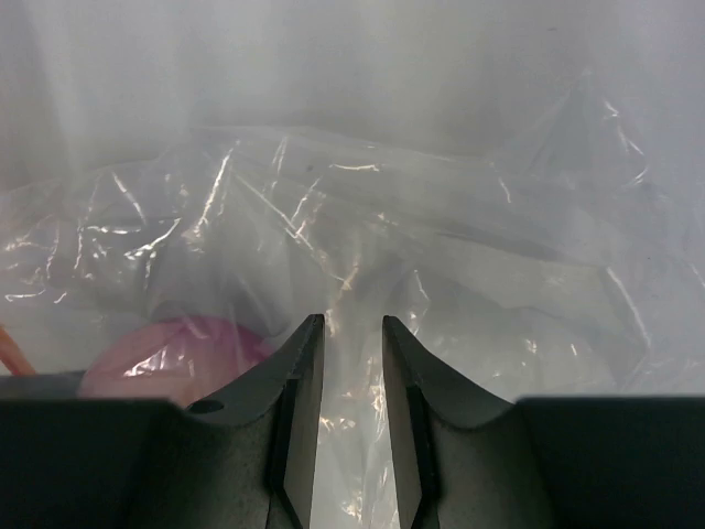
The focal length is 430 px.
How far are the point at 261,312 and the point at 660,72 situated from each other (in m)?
0.158

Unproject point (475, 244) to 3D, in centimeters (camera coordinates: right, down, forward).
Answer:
(4.1, -0.9, 14.9)

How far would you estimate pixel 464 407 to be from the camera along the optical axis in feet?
0.237

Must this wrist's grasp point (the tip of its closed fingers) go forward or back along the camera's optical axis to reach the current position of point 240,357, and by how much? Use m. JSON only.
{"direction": "forward", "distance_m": 0.037}

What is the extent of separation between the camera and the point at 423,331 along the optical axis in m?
0.162

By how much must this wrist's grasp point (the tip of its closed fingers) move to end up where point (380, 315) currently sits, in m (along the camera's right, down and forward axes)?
(0.011, -0.002, 0.016)

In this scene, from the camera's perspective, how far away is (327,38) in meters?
0.146

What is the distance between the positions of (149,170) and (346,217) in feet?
0.298

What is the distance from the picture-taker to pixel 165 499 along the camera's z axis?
0.036m

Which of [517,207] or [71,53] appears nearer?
[517,207]

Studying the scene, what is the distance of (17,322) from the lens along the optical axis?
0.739 feet

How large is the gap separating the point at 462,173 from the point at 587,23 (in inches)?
2.14

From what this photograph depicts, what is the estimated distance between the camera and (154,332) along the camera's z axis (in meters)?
0.201

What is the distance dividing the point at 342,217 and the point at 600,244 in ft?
0.287

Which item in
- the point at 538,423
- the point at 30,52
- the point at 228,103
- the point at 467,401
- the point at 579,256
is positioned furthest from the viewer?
the point at 30,52

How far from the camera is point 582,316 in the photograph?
0.144 metres

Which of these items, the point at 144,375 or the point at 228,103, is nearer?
the point at 228,103

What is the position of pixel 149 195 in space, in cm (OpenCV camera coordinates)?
(-9.0, -3.2, 18.7)

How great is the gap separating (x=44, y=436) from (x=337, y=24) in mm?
148

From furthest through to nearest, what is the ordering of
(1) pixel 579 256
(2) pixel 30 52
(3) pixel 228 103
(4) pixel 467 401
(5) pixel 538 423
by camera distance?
(2) pixel 30 52, (3) pixel 228 103, (1) pixel 579 256, (4) pixel 467 401, (5) pixel 538 423

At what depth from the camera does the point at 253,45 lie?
0.155m

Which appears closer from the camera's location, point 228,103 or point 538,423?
point 538,423

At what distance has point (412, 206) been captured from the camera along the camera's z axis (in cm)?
15.2

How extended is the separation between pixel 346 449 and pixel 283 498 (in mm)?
125

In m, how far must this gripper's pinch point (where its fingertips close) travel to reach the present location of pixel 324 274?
0.027

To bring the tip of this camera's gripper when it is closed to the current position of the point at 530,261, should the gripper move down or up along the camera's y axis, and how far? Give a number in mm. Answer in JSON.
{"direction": "up", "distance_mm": 22}

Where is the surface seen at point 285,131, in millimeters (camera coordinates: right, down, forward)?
(-26, -51, 159)
